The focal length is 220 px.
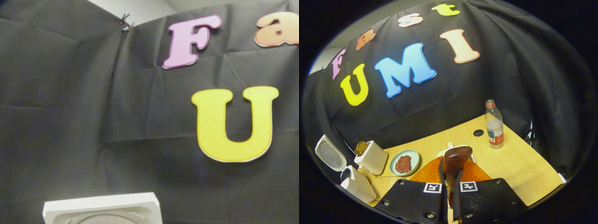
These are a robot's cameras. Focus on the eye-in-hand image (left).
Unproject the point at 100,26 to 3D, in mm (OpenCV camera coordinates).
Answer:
(-373, -598, 1226)

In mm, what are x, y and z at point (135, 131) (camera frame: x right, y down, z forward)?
(-72, 105, 1061)

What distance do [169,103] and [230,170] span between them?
0.44 metres

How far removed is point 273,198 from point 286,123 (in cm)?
34.4

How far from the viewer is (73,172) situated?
96.1 centimetres

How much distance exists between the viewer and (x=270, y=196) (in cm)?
63.3

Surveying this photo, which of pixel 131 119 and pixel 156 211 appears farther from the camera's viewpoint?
pixel 131 119

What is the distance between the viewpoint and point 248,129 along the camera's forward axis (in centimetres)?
76.2

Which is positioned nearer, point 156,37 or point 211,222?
point 211,222

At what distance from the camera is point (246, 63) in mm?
838

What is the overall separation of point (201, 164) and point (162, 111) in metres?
0.34

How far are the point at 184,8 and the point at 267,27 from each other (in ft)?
7.14

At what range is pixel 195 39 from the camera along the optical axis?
1029 mm

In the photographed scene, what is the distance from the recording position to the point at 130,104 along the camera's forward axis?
112.8cm

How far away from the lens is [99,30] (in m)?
1.22

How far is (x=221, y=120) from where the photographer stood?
2.710 ft

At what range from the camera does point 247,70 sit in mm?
825

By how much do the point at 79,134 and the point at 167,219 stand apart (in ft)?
2.04

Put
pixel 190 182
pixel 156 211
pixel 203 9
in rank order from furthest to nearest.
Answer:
pixel 203 9
pixel 190 182
pixel 156 211

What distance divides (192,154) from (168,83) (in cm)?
40.9

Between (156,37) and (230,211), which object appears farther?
(156,37)

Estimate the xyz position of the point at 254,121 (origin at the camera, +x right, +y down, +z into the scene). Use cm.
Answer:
(40.0, 3.6, 74.4)

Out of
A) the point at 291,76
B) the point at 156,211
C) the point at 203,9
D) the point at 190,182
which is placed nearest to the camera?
the point at 156,211
